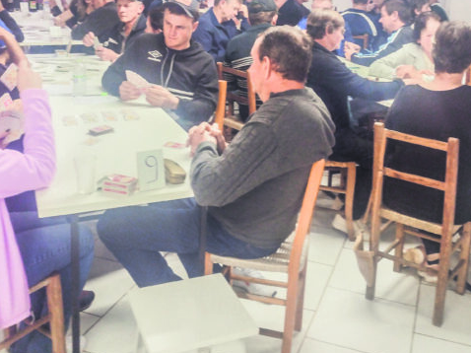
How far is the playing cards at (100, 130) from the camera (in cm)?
259.6
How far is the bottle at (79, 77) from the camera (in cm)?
335.9
